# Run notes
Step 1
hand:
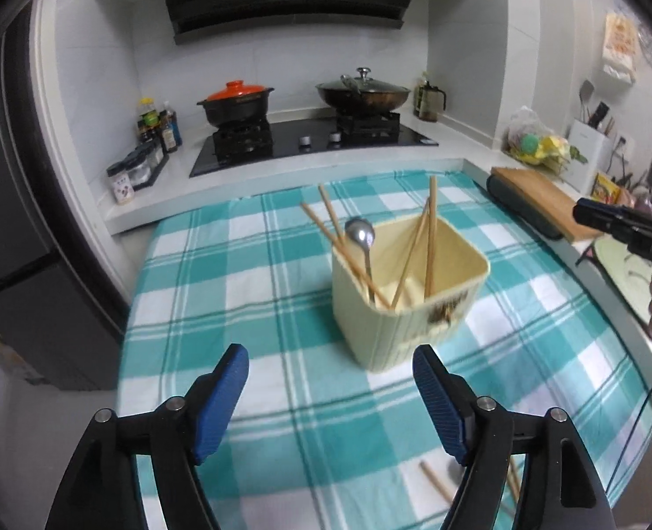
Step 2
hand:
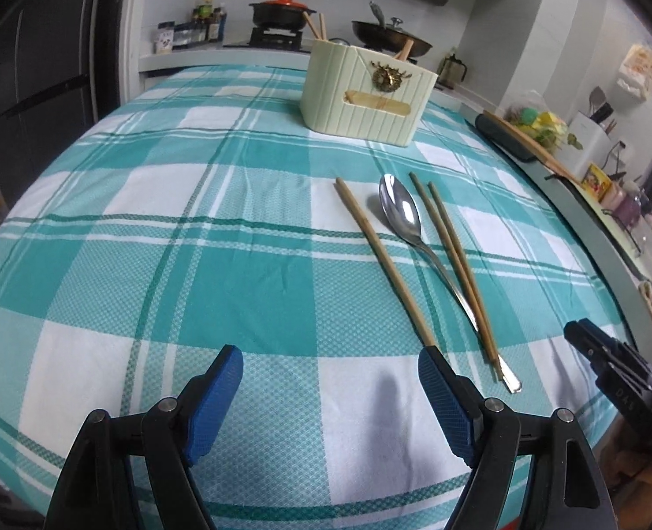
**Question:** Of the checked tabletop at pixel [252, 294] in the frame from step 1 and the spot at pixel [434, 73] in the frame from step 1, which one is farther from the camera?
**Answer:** spot at pixel [434, 73] in the frame from step 1

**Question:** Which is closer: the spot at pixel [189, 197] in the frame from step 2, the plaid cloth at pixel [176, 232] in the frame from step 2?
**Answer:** plaid cloth at pixel [176, 232] in the frame from step 2

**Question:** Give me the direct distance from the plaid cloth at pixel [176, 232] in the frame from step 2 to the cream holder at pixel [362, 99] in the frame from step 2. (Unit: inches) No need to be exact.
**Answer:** 10

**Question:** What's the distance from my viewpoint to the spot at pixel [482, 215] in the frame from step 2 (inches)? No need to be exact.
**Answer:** 11

